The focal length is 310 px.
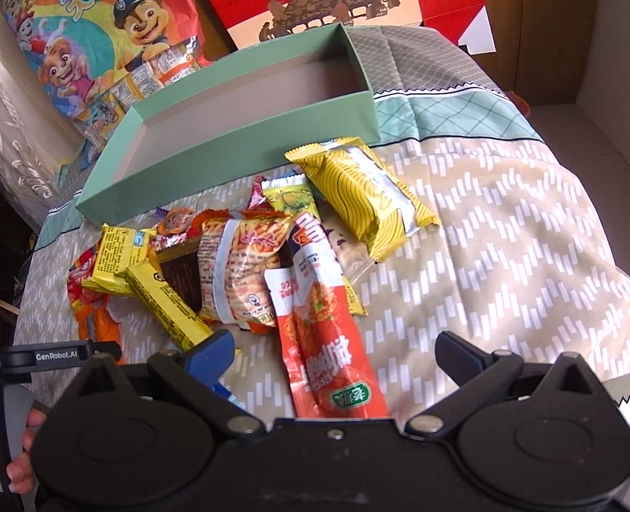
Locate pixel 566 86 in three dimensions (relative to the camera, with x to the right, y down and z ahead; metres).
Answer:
(0.994, -0.688, 0.800)

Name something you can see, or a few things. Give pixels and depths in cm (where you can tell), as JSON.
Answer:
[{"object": "green box", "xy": [255, 119]}, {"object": "red sachet", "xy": [334, 350], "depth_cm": 17.5}, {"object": "yellow wafer pack", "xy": [364, 194], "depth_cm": 20.8}, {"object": "patterned bedspread", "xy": [510, 241], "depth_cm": 20.2}]

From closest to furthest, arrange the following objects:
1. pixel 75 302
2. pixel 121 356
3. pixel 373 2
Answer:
pixel 121 356
pixel 75 302
pixel 373 2

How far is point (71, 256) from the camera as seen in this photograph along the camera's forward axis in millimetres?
370

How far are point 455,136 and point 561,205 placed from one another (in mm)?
121

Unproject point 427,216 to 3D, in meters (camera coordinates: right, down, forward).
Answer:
(0.082, -0.029, 0.218)

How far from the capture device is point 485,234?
210 millimetres

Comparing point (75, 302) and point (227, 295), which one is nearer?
point (227, 295)

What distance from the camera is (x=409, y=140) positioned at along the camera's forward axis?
273 millimetres

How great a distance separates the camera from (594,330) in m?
0.143

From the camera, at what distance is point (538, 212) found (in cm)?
20.5

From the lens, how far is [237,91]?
0.432m

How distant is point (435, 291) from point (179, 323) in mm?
184

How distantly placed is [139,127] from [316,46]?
0.334m

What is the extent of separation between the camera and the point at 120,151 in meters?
0.414

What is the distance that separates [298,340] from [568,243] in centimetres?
21.8

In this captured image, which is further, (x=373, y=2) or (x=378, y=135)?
(x=373, y=2)

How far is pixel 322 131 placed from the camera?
274 millimetres
